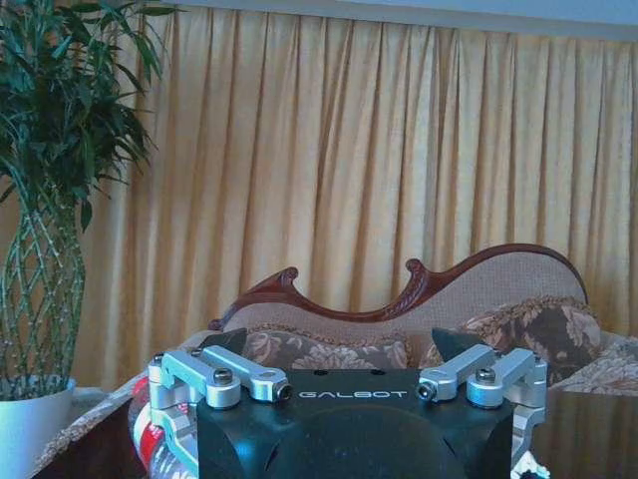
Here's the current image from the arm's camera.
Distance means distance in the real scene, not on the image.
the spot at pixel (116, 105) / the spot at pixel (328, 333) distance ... 1.33 meters
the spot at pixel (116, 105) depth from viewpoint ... 1.67 meters
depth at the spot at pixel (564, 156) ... 2.35 meters
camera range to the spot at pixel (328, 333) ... 1.64 meters
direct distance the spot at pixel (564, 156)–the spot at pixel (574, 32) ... 0.72 meters
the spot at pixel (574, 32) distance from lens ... 2.29 meters
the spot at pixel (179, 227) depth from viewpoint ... 2.29 meters
